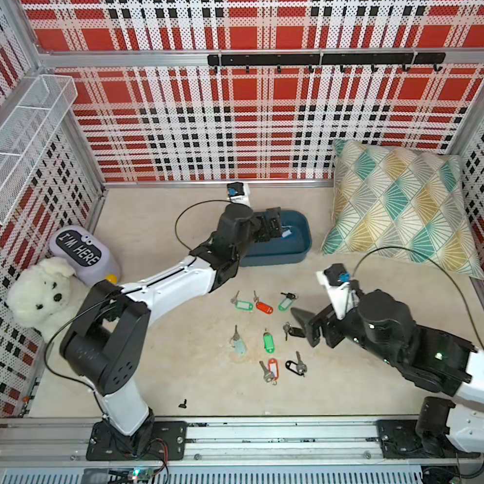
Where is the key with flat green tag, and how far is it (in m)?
(245, 306), 0.949 m
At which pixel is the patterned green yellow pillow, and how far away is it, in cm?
(378, 205), 96.8 cm
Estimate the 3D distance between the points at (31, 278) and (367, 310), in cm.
69.5
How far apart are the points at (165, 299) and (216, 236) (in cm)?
19.3
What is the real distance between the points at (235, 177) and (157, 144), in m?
0.29
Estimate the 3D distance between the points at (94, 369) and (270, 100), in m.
0.84
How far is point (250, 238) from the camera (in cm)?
76.9
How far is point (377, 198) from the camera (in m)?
0.98
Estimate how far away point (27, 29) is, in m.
0.85
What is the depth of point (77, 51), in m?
0.91
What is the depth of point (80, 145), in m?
1.11
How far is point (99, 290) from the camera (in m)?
0.50
